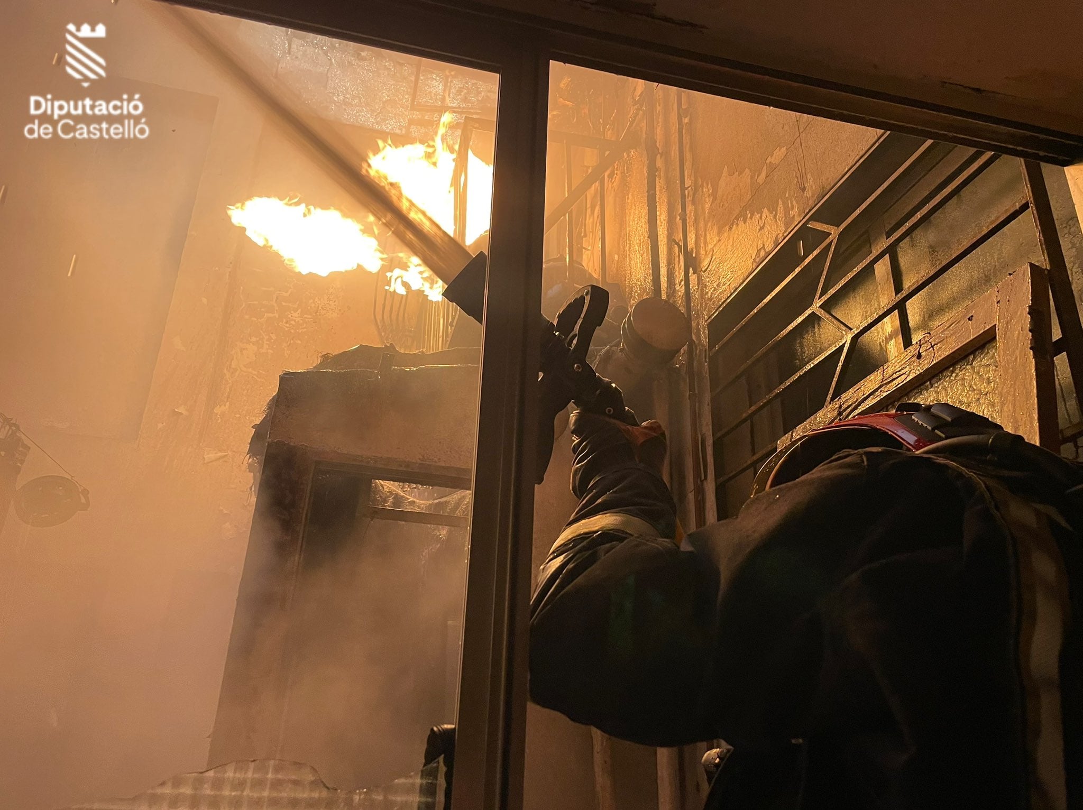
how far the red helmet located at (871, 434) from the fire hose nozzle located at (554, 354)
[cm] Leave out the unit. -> 35.9
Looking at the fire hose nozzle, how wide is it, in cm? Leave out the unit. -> 10.6
